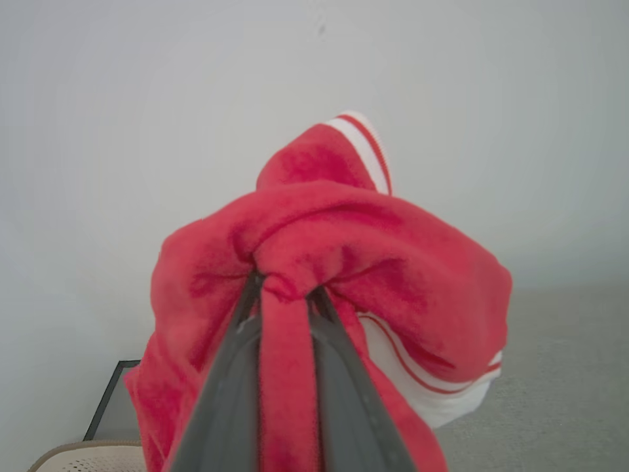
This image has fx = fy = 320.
From the camera, how far is the spot at pixel (x=580, y=33)? Answer in a sentence. The estimated depth of the spot at pixel (x=580, y=33) from the camera is 370 mm.
At what distance from the camera does the spot at pixel (x=27, y=423) appear? Answer in a sentence. The spot at pixel (x=27, y=423) has a depth from the camera of 505 mm.
please estimate depth for the spot at pixel (x=124, y=25)
Answer in a sentence. The picture puts the spot at pixel (x=124, y=25) at a depth of 333 mm.
So how far away from us is the spot at pixel (x=251, y=31) in this picture? Answer in a sentence. The camera is separated from the spot at pixel (x=251, y=31) by 348 mm.
need distance the spot at pixel (x=21, y=356) to the spot at pixel (x=111, y=181)
Answer in a sentence. The segment joining the spot at pixel (x=21, y=356) and the spot at pixel (x=111, y=181) has a length of 350 mm.
How much farther into the scene does the spot at pixel (x=69, y=356) lie than the spot at pixel (x=21, y=356)? Answer in a sentence. The depth offset of the spot at pixel (x=69, y=356) relative to the spot at pixel (x=21, y=356) is 105 mm.
Can you tell how far the spot at pixel (x=111, y=181) is from the camera? Answer in a sentence. The picture puts the spot at pixel (x=111, y=181) at a depth of 450 mm.
